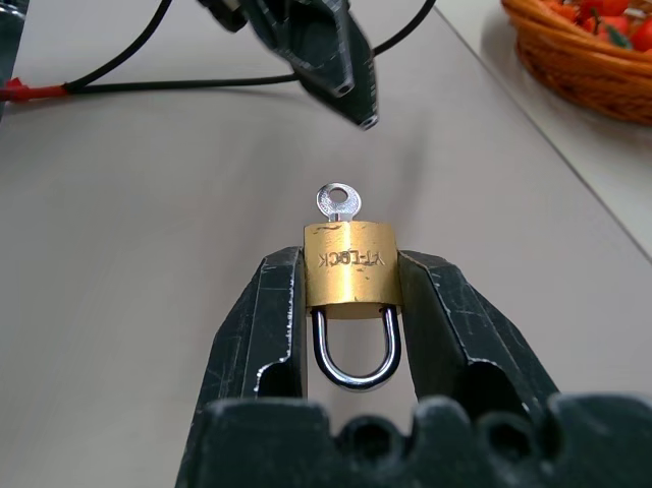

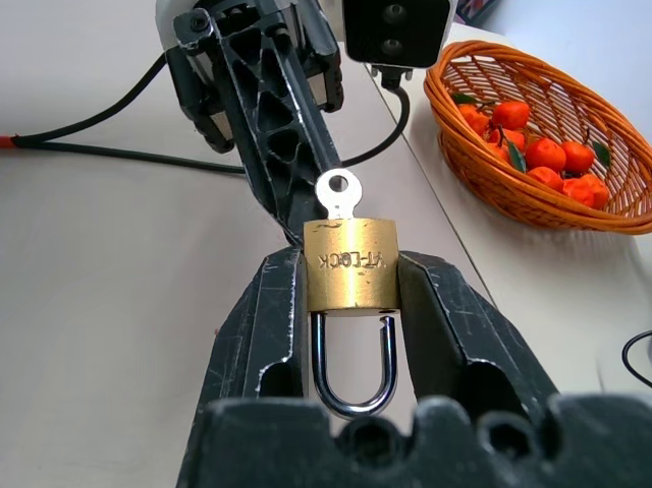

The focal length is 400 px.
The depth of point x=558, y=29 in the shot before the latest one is 11.3 inches.
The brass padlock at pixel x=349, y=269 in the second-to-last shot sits 3.8 inches from the camera.
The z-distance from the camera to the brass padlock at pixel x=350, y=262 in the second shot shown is 3.7 inches.
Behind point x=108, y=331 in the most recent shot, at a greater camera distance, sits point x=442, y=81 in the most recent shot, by 9.0 inches.
